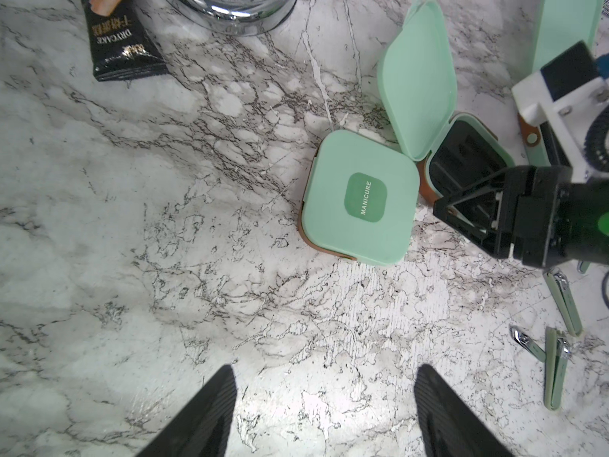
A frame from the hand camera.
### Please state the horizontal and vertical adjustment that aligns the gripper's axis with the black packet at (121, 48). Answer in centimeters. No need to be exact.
16 cm left, 12 cm up

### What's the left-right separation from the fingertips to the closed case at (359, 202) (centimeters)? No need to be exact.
4 cm right

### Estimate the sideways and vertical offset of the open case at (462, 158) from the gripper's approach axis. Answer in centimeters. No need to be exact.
15 cm right, 3 cm up

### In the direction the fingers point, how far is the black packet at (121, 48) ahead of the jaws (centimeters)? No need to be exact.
roughly 18 cm

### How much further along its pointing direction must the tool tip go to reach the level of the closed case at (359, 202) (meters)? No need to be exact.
roughly 0.15 m

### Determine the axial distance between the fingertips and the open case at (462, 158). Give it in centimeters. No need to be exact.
roughly 21 cm

